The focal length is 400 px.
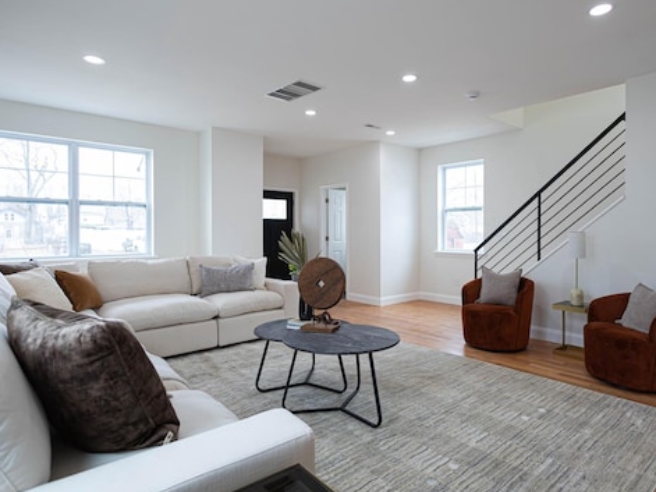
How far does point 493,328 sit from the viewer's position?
3815 millimetres

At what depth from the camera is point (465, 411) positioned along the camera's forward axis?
2.59 m

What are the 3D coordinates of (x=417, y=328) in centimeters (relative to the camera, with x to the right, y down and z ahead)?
(113, 102, 490)

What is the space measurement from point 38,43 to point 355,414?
3.75 metres

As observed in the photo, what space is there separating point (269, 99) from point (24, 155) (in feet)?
10.1

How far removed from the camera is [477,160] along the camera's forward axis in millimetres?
6076

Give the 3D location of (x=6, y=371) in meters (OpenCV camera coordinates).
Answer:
(-0.77, 0.30, 1.04)

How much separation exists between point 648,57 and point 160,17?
388cm

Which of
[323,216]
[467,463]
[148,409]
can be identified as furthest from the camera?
[323,216]

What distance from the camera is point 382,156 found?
637 centimetres

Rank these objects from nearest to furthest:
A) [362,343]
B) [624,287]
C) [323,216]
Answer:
[362,343] < [624,287] < [323,216]

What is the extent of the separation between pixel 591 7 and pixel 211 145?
189 inches

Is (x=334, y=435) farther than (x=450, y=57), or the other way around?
(x=450, y=57)

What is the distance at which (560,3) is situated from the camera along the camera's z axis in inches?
95.7

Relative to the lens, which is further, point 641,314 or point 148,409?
point 641,314

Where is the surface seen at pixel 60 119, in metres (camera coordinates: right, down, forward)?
(-3.27, -1.57, 5.15)

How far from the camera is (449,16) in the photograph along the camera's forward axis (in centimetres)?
264

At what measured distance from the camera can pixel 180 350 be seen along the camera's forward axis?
3.91m

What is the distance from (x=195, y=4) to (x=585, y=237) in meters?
4.00

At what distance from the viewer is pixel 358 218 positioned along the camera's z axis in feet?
22.3

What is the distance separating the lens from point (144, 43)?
325 centimetres

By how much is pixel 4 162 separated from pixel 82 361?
510 centimetres
